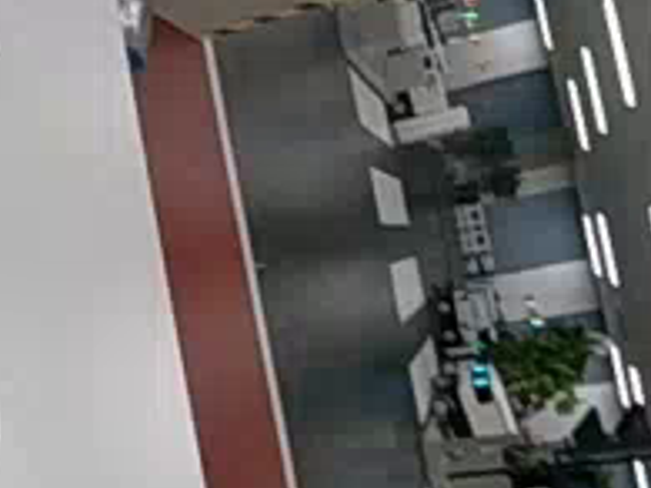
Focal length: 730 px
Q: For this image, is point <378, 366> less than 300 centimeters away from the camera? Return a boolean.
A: false
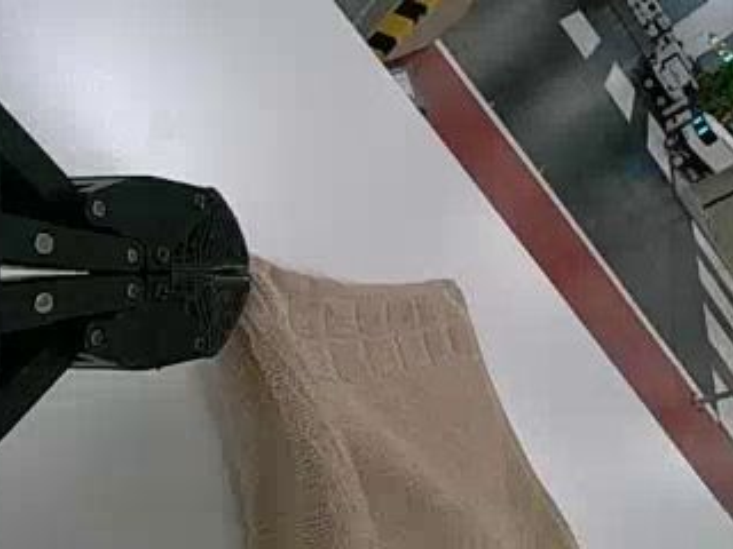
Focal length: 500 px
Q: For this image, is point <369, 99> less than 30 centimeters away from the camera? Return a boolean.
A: false
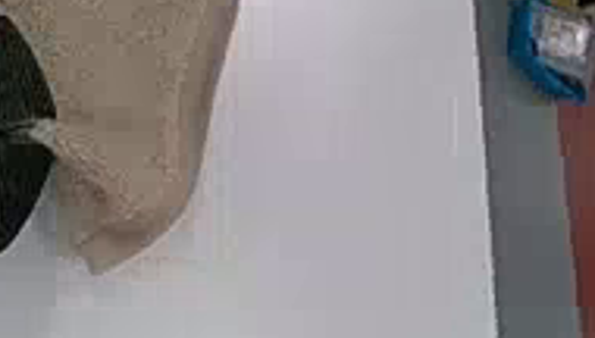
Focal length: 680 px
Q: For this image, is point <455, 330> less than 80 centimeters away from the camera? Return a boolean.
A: true
